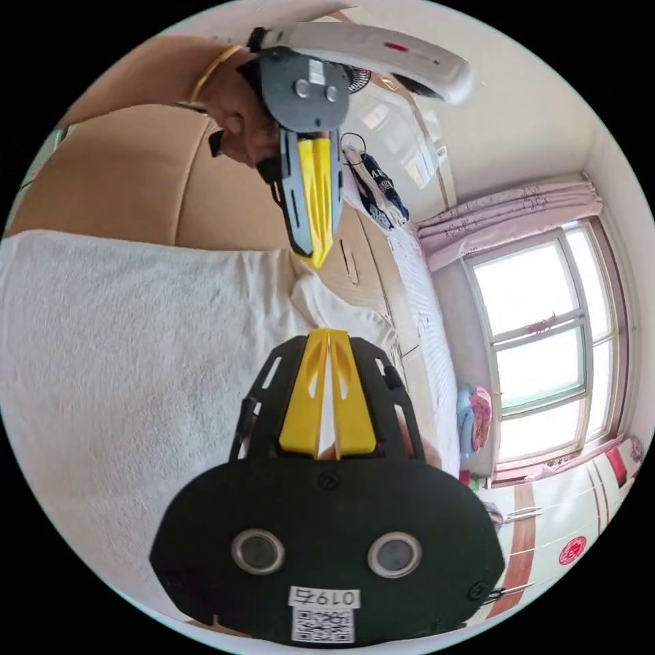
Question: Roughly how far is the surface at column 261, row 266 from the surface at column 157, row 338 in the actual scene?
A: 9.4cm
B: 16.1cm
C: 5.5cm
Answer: B: 16.1cm

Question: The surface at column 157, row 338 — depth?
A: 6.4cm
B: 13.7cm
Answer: B: 13.7cm

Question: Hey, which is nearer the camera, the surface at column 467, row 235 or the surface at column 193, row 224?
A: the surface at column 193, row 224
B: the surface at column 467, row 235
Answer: A: the surface at column 193, row 224

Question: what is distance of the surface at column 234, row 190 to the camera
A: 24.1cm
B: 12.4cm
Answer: A: 24.1cm

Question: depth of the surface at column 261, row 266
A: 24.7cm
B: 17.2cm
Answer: A: 24.7cm

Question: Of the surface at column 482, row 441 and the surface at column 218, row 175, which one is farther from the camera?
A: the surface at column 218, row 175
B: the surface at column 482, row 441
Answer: B: the surface at column 482, row 441

